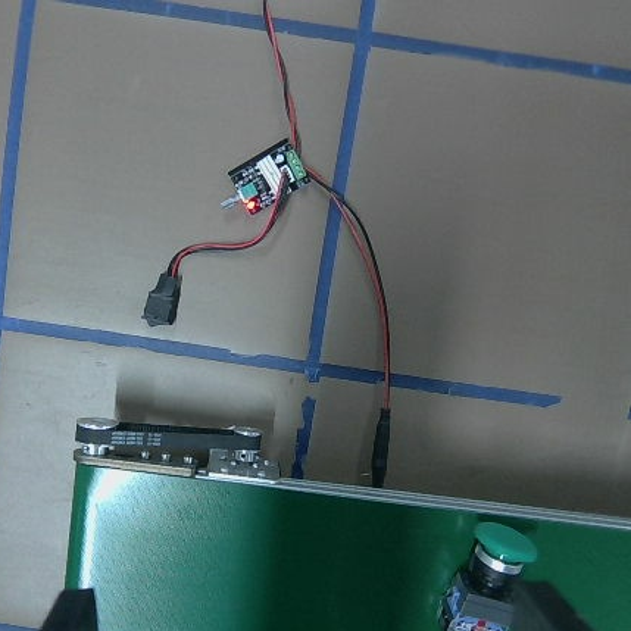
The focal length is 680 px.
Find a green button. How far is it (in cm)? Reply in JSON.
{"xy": [502, 543], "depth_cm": 41.8}
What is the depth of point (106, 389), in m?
0.512
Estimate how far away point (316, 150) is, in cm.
49.3
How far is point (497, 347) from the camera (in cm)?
50.4
